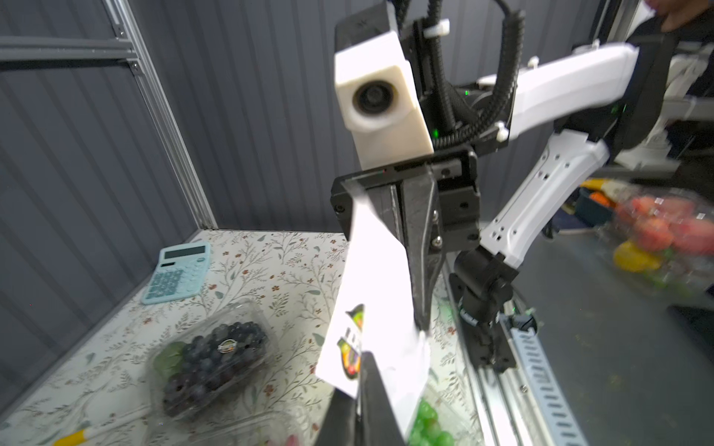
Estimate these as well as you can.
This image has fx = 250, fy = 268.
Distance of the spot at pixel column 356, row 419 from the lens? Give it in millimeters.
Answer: 71 mm
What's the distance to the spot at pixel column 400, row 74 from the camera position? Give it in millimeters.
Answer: 106 mm
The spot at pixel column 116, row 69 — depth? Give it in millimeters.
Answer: 569 mm
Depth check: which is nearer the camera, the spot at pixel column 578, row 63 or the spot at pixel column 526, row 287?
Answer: The spot at pixel column 578, row 63
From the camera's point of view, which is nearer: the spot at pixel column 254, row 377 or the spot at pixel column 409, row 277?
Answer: The spot at pixel column 409, row 277
